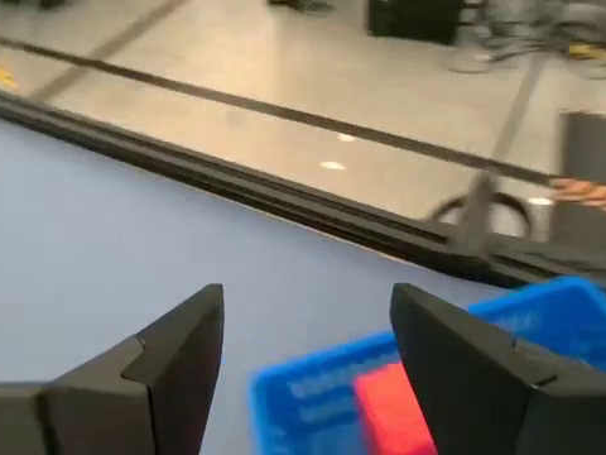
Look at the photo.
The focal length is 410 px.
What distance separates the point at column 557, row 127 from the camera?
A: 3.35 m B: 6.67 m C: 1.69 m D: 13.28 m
C
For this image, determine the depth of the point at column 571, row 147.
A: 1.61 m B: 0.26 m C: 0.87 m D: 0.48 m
A
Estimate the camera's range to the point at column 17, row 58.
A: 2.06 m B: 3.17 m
A
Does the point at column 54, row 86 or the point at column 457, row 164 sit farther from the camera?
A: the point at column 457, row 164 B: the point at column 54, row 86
B
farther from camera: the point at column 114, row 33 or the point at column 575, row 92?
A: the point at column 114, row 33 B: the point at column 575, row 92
A
